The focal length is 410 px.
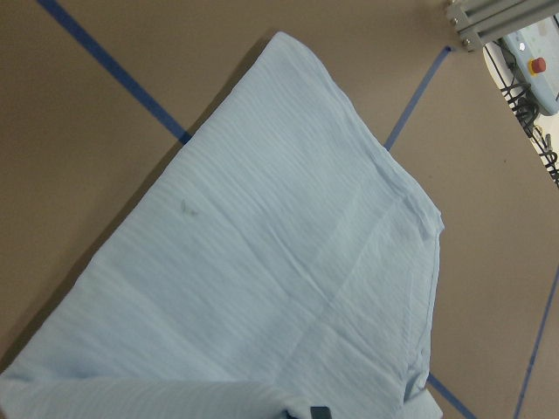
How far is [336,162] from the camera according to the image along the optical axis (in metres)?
0.407

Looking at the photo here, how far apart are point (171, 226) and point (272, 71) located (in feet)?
0.566

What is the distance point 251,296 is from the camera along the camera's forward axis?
341 mm

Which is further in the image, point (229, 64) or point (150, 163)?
point (229, 64)

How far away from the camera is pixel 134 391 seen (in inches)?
8.21

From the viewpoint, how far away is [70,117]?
0.275 meters

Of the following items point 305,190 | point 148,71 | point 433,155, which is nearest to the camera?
point 148,71

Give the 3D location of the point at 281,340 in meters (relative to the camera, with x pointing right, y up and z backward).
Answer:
(0.002, -0.112, -0.354)

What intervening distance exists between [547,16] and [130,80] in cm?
46.8

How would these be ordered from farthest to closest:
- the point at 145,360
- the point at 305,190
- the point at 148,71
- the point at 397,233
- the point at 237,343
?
the point at 397,233
the point at 305,190
the point at 237,343
the point at 148,71
the point at 145,360

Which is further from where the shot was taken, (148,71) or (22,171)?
(148,71)

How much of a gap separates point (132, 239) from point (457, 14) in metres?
0.480

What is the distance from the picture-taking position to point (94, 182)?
0.282m

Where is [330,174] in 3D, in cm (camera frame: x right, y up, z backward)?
(5.0, 3.7, -40.1)

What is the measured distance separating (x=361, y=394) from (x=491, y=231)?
302 mm

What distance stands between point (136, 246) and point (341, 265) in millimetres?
195

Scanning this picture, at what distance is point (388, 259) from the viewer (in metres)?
0.435

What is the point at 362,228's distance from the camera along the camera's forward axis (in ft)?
1.365

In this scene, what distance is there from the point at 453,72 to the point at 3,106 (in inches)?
19.72

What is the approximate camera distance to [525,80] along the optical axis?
81.2 cm

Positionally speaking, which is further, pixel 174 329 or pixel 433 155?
pixel 433 155

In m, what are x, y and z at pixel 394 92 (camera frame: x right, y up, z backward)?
(0.131, 0.136, -0.464)

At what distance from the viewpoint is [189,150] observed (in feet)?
1.041
